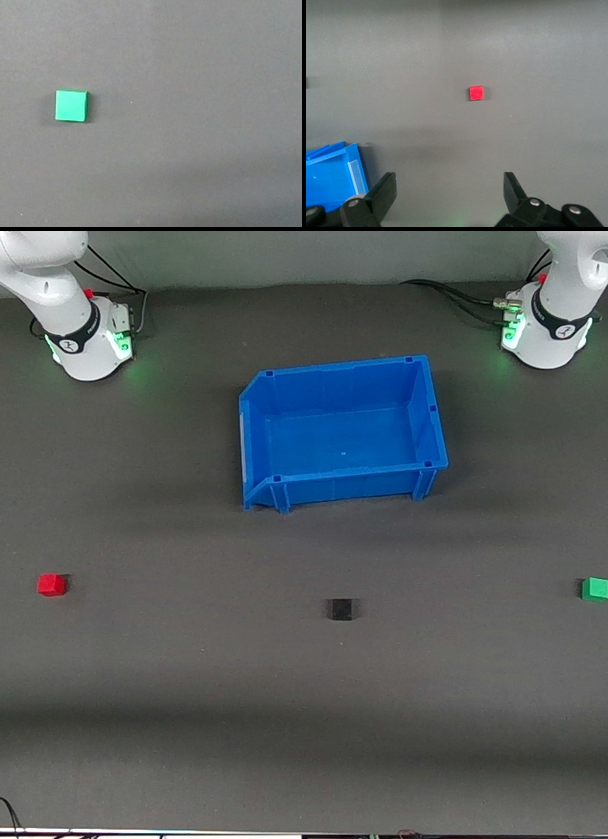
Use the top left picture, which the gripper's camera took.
**the green cube at (72, 106), width
Tell me briefly.**
1.6 inches or so.

**What is the distance between the camera and the green cube at (72, 106)? Tell me briefly.**
Its depth is about 20.6 inches.

